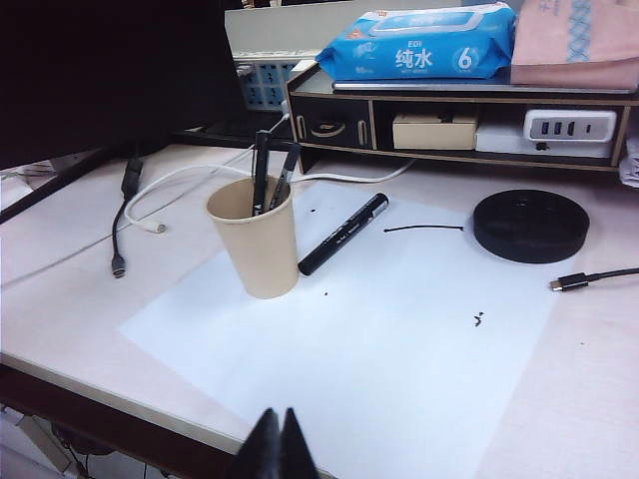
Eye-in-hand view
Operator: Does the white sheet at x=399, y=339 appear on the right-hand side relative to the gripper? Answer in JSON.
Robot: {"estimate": true}
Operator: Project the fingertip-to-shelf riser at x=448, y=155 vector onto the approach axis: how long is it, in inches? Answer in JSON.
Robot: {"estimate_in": 16.4}
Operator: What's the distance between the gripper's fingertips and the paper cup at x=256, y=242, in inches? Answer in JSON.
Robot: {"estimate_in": 11.0}
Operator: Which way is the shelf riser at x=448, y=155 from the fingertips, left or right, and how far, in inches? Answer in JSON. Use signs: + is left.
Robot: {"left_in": -5.4}
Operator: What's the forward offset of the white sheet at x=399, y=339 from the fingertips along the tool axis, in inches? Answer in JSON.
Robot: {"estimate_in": 7.8}
